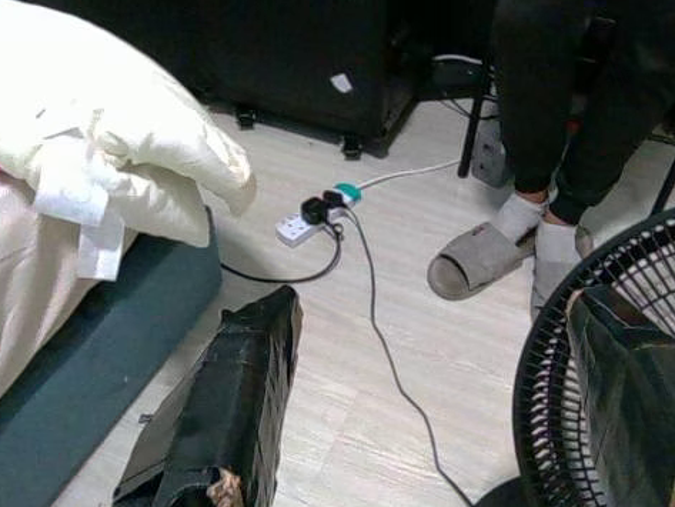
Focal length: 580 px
I need to know: is the spot at pixel (x=374, y=156) nearer the camera than the spot at pixel (x=109, y=200) is?
A. Yes
B. No
-> B
Check: the spot at pixel (x=249, y=120) nearer than 2 ft to camera?
A. No
B. Yes
-> A
How much larger is the depth of the spot at pixel (x=433, y=179) than that of the spot at pixel (x=450, y=254)?
A. 0.6 ft
B. 0.4 ft
C. 0.2 ft
-> A
How far does the camera sit from the spot at pixel (x=565, y=197)?
A. 6.9 ft
B. 4.7 ft
C. 10.1 ft
D. 3.2 ft
-> D
Check whether the distance from the camera to the spot at pixel (x=430, y=109) exceeds 2 ft.
A. Yes
B. No
-> A
